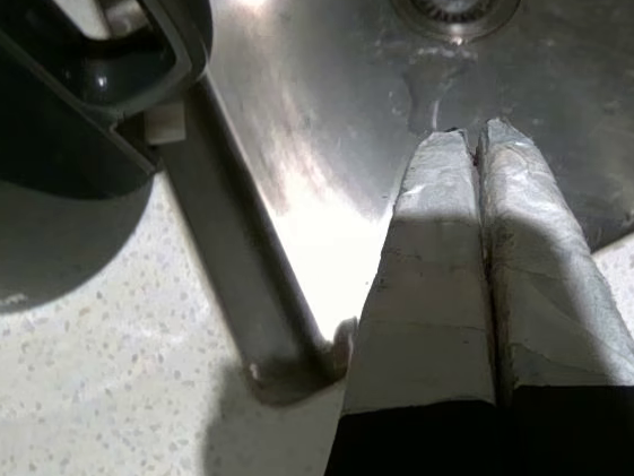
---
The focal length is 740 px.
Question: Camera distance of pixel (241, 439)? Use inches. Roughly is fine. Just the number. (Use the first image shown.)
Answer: 13

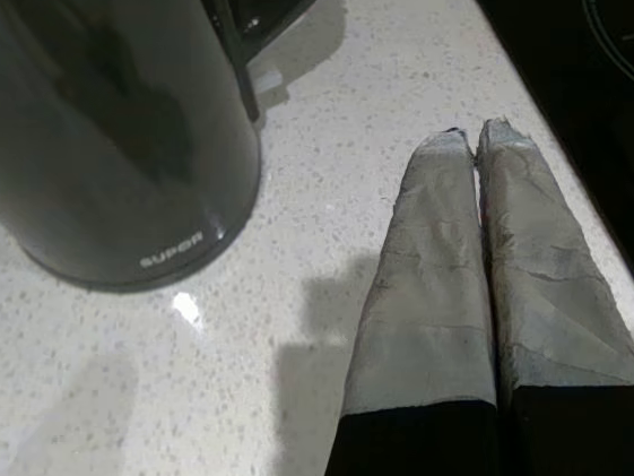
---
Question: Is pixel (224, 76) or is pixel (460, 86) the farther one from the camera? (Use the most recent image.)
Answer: pixel (460, 86)

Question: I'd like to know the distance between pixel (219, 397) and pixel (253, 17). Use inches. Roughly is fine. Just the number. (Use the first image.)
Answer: 15

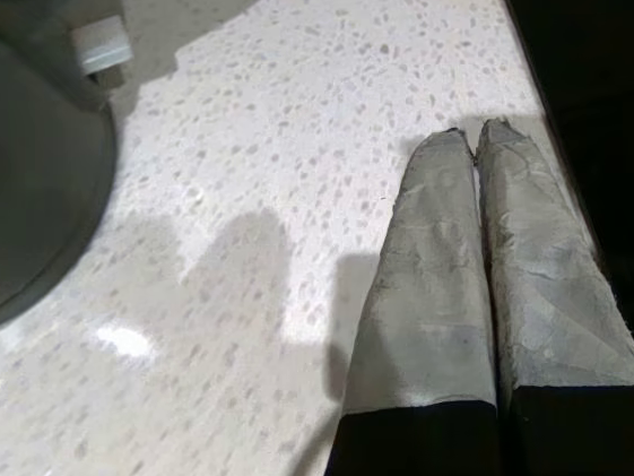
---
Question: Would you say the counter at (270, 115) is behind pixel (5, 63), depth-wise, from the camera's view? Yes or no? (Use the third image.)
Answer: yes

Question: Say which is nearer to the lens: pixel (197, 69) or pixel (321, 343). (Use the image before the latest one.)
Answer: pixel (197, 69)

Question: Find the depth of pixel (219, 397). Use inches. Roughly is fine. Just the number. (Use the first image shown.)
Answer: 13

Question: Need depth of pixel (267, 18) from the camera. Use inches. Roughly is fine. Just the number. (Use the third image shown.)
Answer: 12

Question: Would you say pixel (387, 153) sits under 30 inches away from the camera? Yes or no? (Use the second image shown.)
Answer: yes

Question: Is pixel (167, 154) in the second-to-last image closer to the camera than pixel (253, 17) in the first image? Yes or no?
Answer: yes

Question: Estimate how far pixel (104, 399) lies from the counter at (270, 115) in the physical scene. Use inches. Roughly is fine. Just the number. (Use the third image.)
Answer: 5

